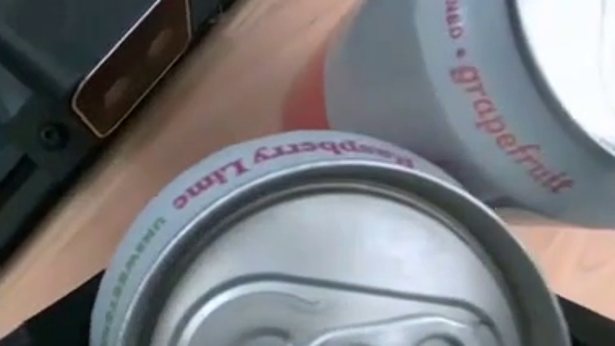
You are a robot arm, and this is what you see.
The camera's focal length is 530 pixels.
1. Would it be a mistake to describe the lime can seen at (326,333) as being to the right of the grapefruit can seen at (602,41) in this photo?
Yes.
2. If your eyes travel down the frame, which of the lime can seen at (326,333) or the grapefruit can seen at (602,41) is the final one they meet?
The lime can.
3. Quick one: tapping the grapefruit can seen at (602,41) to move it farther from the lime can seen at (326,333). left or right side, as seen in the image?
Left.
